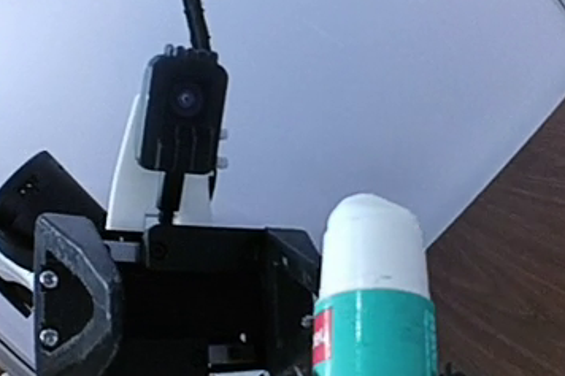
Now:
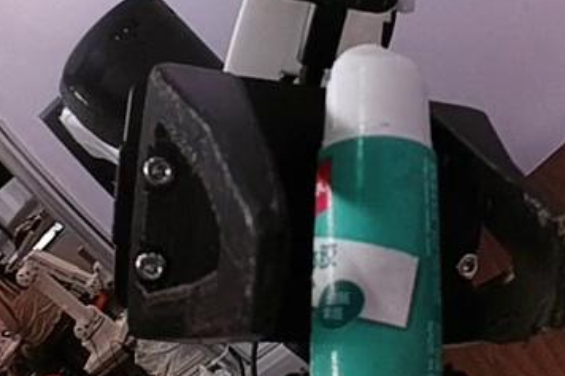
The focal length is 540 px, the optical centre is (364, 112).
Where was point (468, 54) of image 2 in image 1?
[340, 165]
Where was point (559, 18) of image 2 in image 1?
[424, 124]
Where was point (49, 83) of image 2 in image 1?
out of view
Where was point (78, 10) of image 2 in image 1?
out of view
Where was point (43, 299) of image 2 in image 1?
out of view
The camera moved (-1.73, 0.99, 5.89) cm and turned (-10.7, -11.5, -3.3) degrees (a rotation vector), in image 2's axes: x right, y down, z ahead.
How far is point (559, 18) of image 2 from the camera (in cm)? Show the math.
In image 1: (424, 124)
Lens distortion: too large to triangulate
Estimated depth ≈ 69.9 cm
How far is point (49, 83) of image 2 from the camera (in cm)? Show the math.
In image 1: out of view, so can't triangulate
Estimated depth ≈ 63.7 cm
